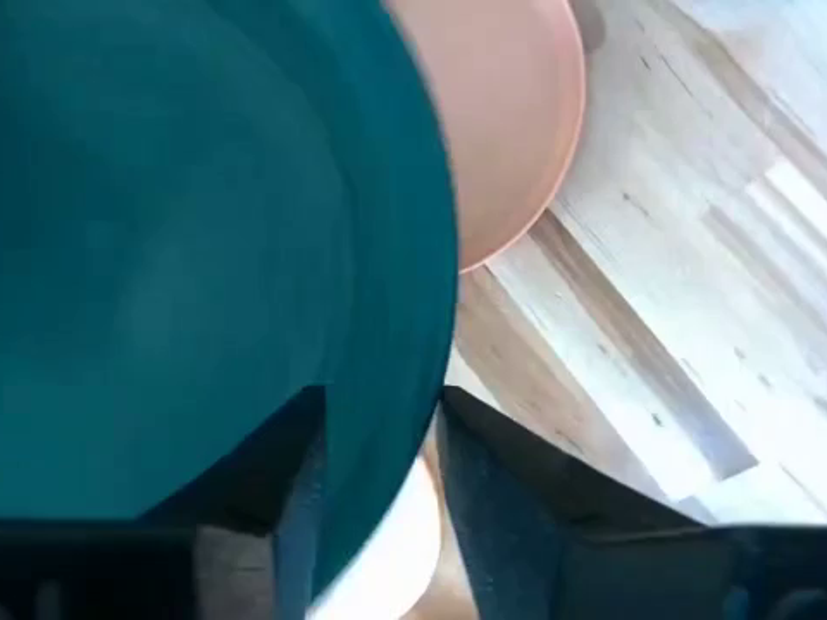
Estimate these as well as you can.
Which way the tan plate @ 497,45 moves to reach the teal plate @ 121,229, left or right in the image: left.
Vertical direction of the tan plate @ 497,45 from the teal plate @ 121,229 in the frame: up
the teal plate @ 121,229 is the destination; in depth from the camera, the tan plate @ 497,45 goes closer
